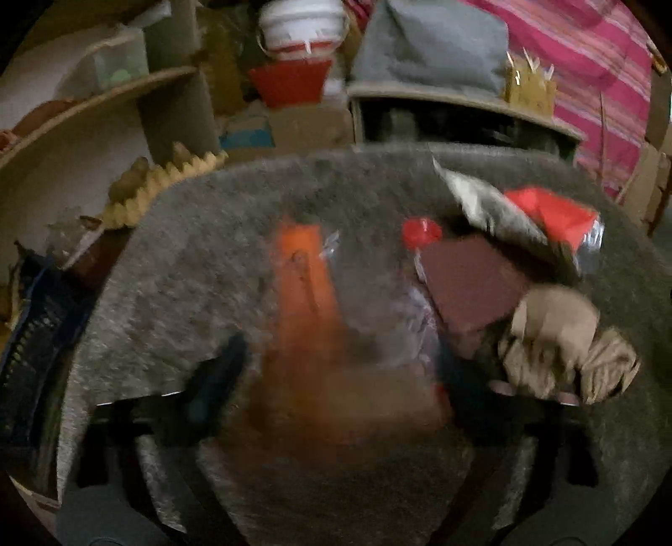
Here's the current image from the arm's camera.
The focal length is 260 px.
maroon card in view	Yes.
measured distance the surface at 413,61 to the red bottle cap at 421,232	28.7 inches.
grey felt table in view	Yes.
